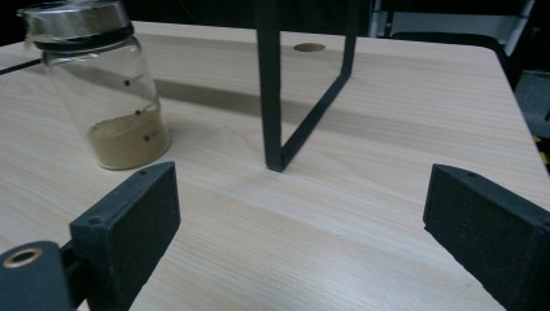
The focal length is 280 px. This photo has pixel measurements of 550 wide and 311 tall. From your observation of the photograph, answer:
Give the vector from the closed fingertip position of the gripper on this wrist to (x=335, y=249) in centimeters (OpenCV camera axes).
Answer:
(1.6, 3.2, 0.4)

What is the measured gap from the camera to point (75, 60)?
132 mm

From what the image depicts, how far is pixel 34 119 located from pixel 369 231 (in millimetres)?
267

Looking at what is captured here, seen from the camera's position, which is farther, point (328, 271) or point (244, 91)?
point (244, 91)

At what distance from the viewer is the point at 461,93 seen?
227 mm

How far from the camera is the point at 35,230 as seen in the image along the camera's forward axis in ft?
0.434

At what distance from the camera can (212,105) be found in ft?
0.763

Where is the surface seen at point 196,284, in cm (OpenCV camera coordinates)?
(-3.0, 4.9, 10.6)

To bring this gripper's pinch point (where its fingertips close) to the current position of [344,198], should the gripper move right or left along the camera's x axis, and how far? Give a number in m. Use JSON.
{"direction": "right", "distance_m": 0.026}

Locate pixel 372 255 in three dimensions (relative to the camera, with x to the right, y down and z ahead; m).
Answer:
(0.039, 0.040, 0.113)

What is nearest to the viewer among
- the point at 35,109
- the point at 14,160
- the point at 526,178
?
the point at 526,178

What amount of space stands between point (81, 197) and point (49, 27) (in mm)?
83

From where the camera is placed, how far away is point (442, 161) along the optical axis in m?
0.159

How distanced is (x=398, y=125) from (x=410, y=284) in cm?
11.8

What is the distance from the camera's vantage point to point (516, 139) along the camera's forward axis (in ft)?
0.567

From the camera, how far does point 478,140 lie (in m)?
0.174

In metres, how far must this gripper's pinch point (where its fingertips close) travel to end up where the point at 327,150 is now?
0.065

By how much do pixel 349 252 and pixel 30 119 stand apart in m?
0.266

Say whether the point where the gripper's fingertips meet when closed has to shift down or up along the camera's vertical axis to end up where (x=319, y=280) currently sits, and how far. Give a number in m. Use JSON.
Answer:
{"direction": "down", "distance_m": 0.040}

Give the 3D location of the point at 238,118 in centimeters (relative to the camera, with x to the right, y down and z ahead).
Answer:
(-2.7, -2.8, 21.2)

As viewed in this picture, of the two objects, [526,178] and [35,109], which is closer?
[526,178]

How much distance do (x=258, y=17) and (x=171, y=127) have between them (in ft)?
0.404

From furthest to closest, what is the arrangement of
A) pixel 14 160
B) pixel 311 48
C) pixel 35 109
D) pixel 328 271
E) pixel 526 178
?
pixel 311 48 → pixel 35 109 → pixel 14 160 → pixel 526 178 → pixel 328 271

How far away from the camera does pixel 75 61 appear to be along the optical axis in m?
0.132

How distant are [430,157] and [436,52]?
0.216 metres

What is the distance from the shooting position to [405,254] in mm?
112

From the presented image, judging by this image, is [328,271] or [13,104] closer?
[328,271]
